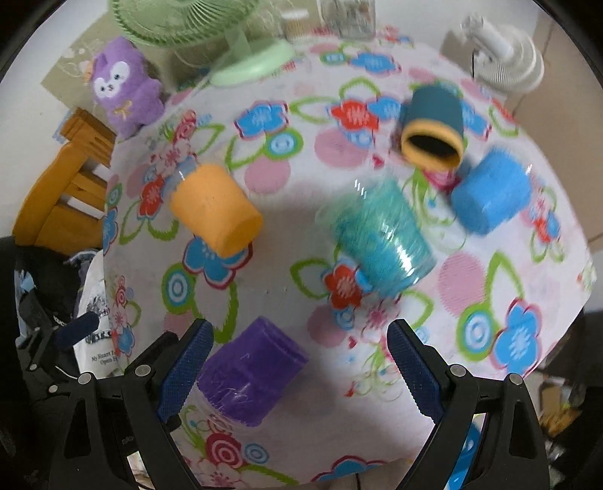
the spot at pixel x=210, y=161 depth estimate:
27.0 centimetres.
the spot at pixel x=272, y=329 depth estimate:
16.2 centimetres.
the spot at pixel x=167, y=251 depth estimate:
25.0 centimetres.
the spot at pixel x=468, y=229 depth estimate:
18.7 centimetres.
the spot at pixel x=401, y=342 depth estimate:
9.6 centimetres.
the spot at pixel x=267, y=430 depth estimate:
18.1 centimetres.
